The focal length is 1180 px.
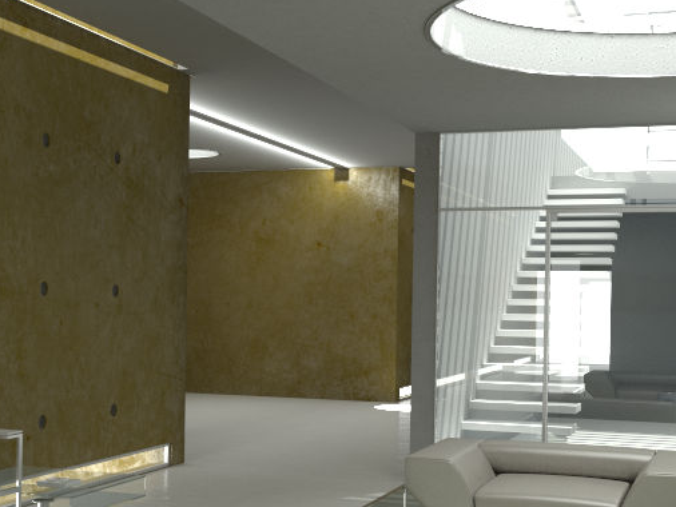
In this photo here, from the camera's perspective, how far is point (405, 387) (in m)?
17.2

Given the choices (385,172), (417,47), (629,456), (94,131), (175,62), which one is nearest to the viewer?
(417,47)

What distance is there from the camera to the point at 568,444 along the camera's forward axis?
6.93 meters

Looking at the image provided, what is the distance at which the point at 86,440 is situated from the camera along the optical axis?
8.38m

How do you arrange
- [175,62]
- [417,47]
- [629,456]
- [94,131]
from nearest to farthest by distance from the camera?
[417,47] → [629,456] → [94,131] → [175,62]

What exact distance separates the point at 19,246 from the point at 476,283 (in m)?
3.43

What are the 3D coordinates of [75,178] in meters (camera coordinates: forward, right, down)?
(8.26, -1.85, -0.53)

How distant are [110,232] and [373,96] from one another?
2.38m

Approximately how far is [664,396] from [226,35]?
4058 millimetres

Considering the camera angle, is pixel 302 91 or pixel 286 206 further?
pixel 286 206

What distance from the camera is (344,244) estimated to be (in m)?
16.9

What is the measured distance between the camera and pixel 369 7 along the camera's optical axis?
533 cm

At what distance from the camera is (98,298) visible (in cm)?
856

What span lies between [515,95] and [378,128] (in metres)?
5.63

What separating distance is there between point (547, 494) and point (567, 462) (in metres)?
0.69

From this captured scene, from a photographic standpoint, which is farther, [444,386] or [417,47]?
[444,386]

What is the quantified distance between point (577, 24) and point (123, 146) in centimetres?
368

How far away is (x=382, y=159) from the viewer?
15.9 metres

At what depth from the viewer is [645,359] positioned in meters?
8.59

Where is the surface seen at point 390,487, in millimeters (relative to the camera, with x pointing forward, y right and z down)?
(8880, 396, 1765)

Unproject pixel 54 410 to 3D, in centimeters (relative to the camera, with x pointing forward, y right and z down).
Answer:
(797, -194, 107)

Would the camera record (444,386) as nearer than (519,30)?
No

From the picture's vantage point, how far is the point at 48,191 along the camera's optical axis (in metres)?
7.93
